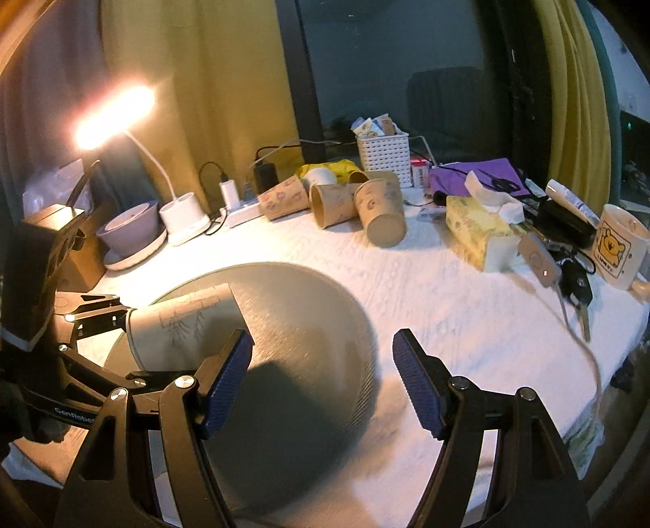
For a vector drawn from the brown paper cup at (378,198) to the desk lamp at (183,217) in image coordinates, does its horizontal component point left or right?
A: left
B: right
A
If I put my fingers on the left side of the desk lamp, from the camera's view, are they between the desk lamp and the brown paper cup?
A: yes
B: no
B
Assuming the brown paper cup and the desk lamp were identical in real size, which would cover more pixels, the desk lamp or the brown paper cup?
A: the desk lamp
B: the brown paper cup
B
